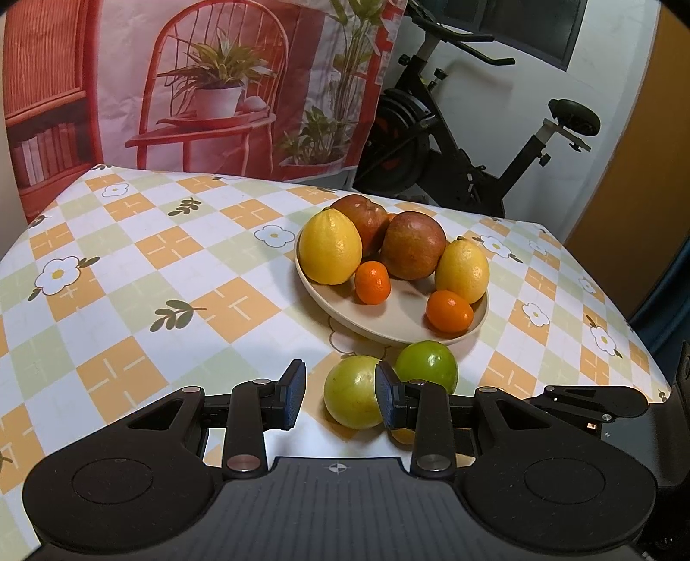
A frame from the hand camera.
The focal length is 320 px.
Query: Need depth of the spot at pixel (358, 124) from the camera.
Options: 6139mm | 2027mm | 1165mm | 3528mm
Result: 1165mm
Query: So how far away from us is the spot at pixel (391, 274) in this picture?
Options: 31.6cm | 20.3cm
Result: 31.6cm
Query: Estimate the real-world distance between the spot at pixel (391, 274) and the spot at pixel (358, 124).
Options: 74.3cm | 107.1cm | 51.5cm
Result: 107.1cm
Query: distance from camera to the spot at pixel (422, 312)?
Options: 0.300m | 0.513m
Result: 0.300m
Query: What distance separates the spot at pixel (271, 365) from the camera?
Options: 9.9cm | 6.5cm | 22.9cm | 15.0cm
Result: 22.9cm
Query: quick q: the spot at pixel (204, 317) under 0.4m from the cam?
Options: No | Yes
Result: Yes
